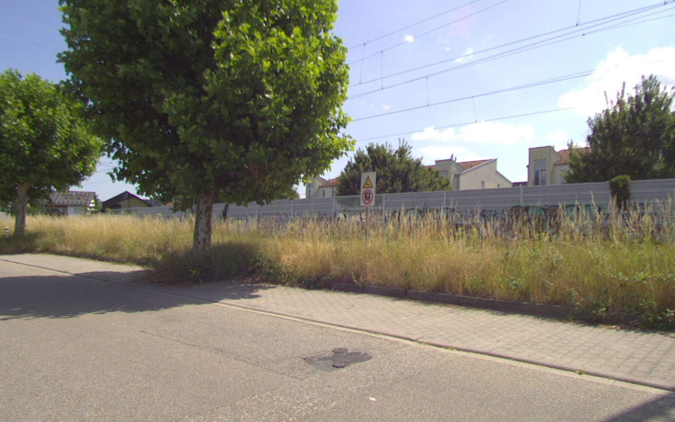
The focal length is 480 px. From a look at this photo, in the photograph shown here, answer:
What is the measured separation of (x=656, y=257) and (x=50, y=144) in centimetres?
2516

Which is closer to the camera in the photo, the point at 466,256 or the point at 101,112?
the point at 466,256

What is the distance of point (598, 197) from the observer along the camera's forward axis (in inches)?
942

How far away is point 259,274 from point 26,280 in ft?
22.1

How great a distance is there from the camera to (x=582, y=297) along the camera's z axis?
7.20 m

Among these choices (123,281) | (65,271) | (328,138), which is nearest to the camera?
(328,138)

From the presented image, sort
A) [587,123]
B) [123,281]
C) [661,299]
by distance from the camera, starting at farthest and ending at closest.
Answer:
[587,123], [123,281], [661,299]

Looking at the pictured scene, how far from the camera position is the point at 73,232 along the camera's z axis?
24.2 m

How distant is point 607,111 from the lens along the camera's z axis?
25.6 meters

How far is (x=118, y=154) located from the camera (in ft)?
40.8

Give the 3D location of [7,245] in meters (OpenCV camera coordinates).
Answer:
(-16.02, 1.63, 23.69)

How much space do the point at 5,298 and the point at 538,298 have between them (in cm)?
1037

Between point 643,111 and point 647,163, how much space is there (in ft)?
8.96

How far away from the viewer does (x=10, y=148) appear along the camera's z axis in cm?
2284

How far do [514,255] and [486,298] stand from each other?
119 centimetres

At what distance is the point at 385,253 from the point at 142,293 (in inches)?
215

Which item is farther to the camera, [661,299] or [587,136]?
[587,136]

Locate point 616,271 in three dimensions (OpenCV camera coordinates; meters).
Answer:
(4.24, 0.90, 7.15)

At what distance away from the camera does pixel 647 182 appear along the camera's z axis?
22478 millimetres

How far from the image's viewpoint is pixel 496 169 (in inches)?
2294

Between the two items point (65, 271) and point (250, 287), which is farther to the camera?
point (65, 271)

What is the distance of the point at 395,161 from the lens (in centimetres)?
3949

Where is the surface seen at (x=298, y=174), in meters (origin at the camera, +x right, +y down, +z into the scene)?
(-0.91, -0.83, 11.26)
